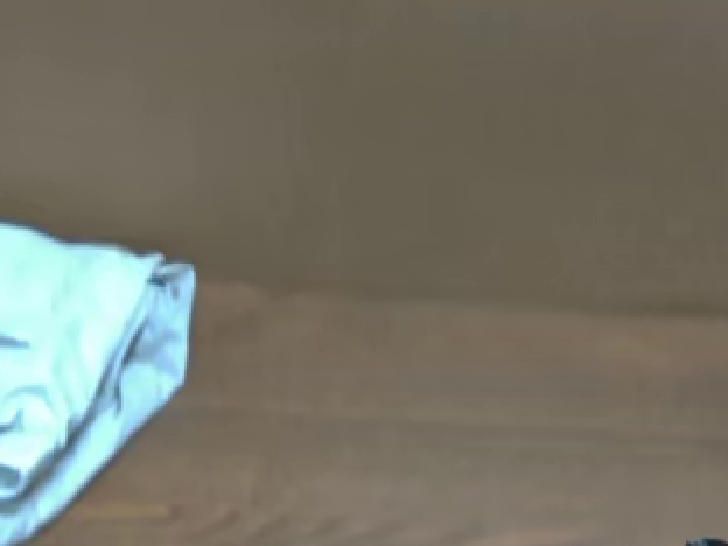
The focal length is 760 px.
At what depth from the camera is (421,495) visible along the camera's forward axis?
46.3cm

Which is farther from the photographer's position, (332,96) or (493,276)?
(493,276)

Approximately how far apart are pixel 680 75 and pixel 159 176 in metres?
0.40

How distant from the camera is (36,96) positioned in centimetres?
55.6

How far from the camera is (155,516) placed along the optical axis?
1.400 ft

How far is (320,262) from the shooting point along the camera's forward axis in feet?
2.11

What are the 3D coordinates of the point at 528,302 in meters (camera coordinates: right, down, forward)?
(0.142, 0.026, 0.667)

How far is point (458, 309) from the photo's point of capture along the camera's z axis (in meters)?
0.65

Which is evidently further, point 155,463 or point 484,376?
point 484,376

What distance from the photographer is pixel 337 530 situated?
0.43 metres

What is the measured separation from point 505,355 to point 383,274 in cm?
12.4

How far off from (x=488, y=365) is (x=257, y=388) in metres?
0.18

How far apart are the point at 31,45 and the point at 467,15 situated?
0.31 metres

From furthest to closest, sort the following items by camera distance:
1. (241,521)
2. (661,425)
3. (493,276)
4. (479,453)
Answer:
(493,276) > (661,425) > (479,453) > (241,521)

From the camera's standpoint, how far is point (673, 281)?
2.169 ft

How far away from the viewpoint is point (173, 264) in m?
0.64

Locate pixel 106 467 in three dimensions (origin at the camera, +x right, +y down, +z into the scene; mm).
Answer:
(-159, 120, 455)

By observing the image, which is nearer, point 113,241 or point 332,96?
point 332,96

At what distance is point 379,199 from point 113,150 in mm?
212

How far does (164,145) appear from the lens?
22.83 inches

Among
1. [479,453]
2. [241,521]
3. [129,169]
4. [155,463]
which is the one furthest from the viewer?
[129,169]

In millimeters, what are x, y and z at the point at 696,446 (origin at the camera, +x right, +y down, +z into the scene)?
(226, 119, 526)
